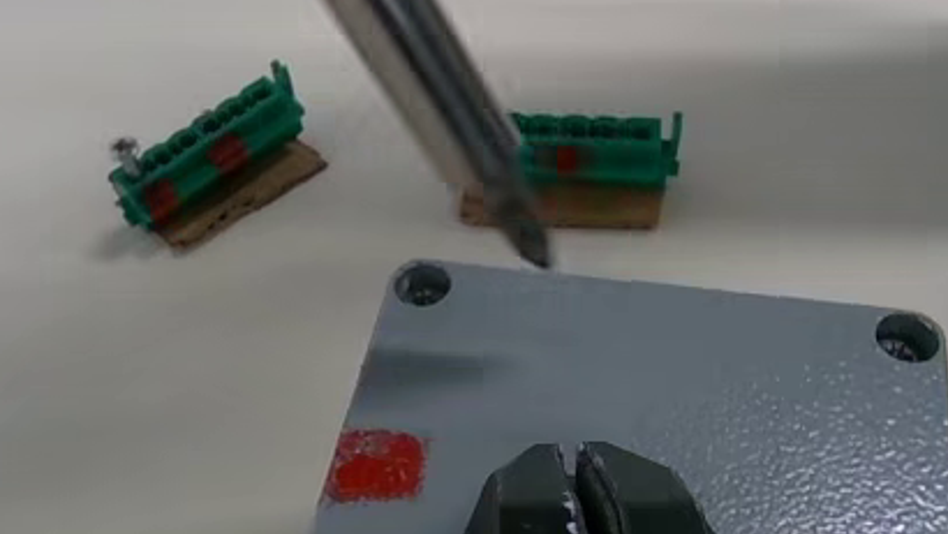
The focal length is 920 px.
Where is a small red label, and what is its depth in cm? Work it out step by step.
Position in the image: (378, 463)
Endpoints: (331, 466), (424, 466)
Apparent size = 424 - 331 = 93 px
True size ≈ 1.1 cm
Depth = focal length * true size / apparent size = 920 * 1.1 / 93 = 10.9 cm
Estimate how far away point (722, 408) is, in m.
0.108
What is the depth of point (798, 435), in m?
0.106
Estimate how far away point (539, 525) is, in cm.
8.7
